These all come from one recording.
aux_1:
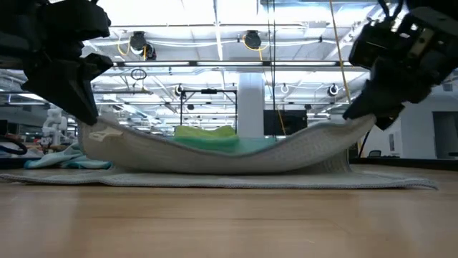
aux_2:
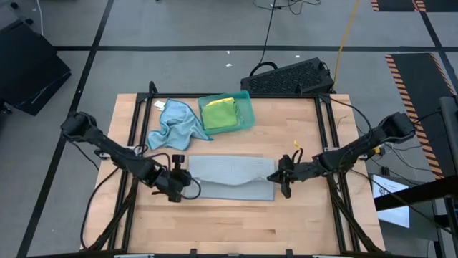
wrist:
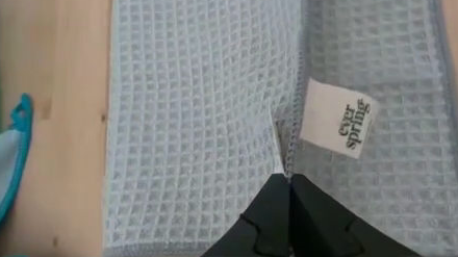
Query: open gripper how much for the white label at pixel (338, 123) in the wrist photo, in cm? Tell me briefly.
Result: About 3.3 centimeters, judging by the image.
